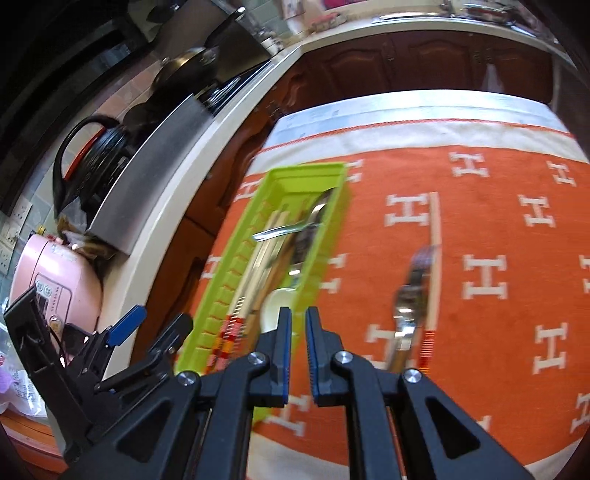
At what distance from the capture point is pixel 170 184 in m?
0.349

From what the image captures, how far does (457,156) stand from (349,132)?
18.3cm

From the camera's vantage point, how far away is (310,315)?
0.368 ft

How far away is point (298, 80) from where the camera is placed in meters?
0.632

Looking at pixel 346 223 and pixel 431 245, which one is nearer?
pixel 431 245

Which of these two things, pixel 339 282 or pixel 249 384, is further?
pixel 339 282

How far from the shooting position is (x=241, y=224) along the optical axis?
0.895 feet

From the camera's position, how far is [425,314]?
169mm

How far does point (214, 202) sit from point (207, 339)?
274 mm

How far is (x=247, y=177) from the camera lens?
0.403 metres

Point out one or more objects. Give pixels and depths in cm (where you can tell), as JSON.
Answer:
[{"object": "orange cloth", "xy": [498, 222]}, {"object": "pink appliance", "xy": [55, 273]}, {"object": "lime green utensil tray", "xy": [332, 236], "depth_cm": 23.8}]

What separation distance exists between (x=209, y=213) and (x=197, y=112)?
236 mm

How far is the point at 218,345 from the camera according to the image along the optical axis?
25.0 cm

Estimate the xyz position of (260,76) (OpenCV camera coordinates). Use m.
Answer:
(-0.100, -0.515, 0.498)

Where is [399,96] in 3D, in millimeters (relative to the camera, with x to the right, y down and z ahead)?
(207, -313, 332)

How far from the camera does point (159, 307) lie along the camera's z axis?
1.074 feet

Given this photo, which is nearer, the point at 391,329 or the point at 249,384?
the point at 249,384

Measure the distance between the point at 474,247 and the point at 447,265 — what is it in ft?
0.123
